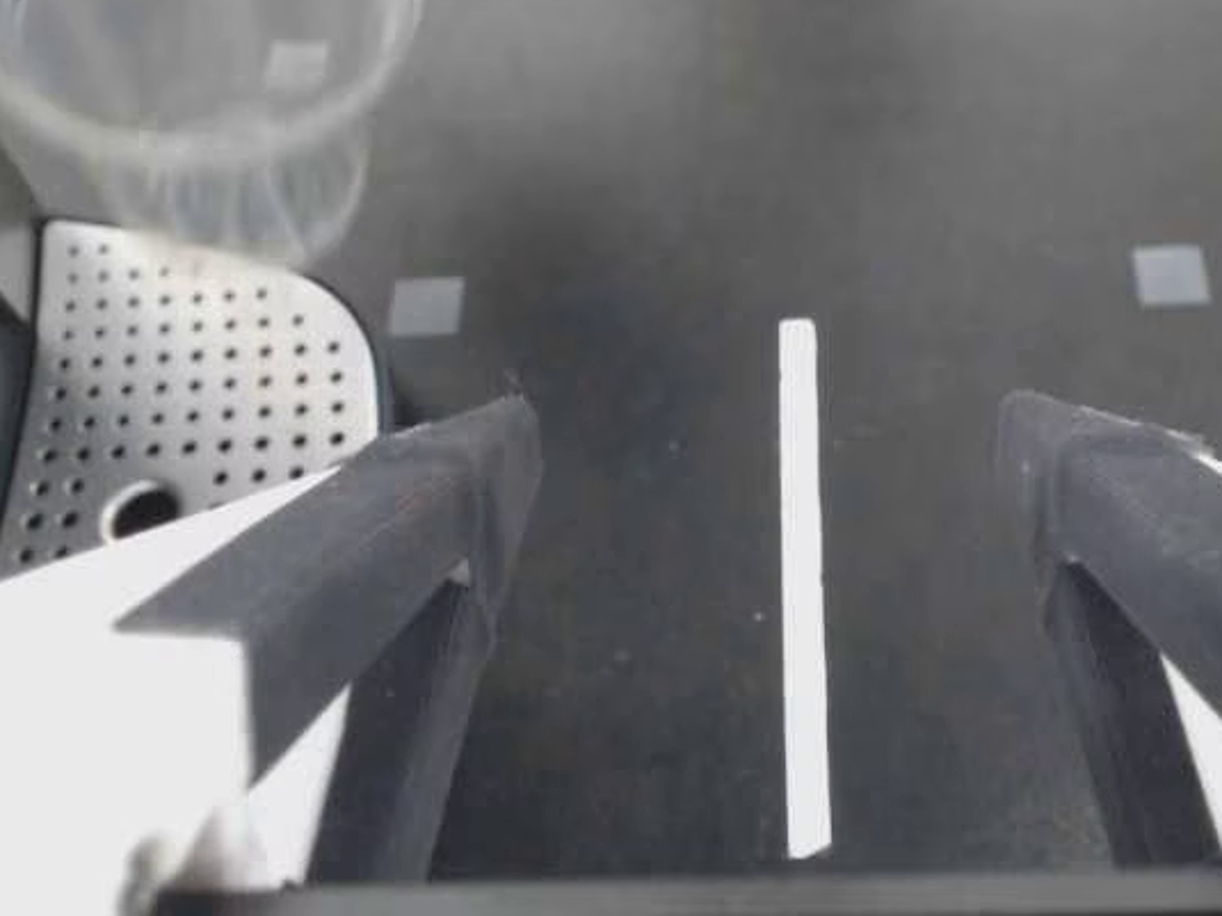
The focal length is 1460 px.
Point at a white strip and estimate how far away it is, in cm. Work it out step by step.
Pixel: (798, 576)
Edges: (795, 318), (809, 855)
Apparent span = √((809 - 795)² + (855 - 318)²) = 537 px
Actual span ≈ 14.7 cm
Depth = focal length × actual span / apparent span = 1460 × 14.7 / 537 = 40.0 cm
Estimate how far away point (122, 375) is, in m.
0.381
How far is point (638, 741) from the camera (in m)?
0.355
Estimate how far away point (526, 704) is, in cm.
36.1
